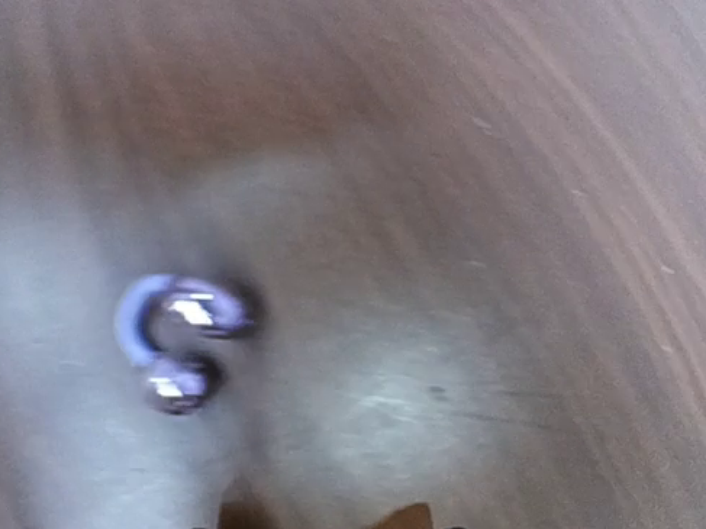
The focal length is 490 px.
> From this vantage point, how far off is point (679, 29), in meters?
0.149 m
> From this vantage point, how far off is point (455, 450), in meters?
0.105 m
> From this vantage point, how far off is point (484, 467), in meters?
0.105 m
